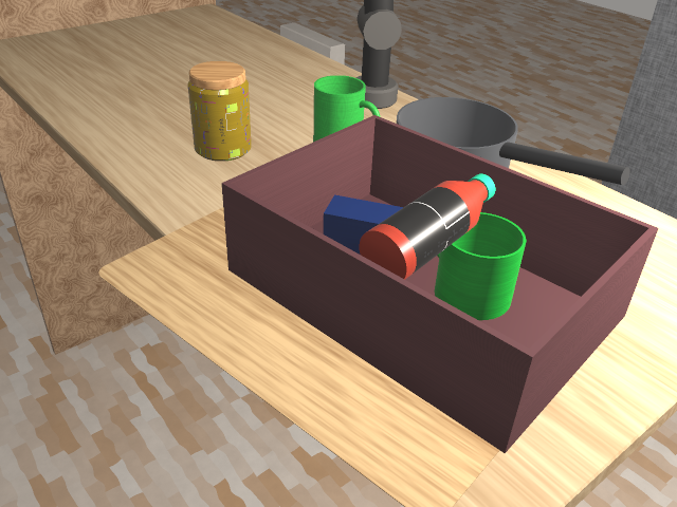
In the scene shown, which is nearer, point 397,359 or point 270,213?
point 397,359

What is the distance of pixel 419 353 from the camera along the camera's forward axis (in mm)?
611

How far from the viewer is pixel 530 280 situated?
2.593 feet

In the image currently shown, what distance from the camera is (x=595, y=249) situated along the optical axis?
73.0 cm

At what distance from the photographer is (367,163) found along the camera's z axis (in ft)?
2.96

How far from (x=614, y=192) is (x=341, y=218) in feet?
1.48

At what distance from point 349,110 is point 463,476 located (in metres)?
0.58

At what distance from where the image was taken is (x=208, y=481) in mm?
1586

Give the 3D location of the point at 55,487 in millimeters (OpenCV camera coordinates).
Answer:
(-667, 552, 1558)

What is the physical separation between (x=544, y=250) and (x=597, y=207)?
0.09 m

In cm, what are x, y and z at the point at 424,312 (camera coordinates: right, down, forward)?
(7.6, 5.2, 58.3)

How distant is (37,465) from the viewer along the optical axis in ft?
5.27

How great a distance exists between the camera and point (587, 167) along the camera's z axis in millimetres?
796

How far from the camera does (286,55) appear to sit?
1.40 metres

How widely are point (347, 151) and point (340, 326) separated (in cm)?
27.2

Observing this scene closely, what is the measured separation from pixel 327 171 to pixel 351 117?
18.0cm

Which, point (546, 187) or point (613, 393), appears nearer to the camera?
point (613, 393)

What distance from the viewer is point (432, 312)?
1.890ft

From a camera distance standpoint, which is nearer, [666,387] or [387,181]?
[666,387]

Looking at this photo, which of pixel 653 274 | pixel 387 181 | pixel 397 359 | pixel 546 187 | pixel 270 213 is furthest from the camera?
pixel 387 181

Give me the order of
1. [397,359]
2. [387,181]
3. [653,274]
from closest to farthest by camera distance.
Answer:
[397,359] < [653,274] < [387,181]

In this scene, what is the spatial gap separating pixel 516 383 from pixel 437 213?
7.29 inches

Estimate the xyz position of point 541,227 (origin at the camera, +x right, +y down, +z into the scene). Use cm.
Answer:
(23.5, -3.0, 76.6)
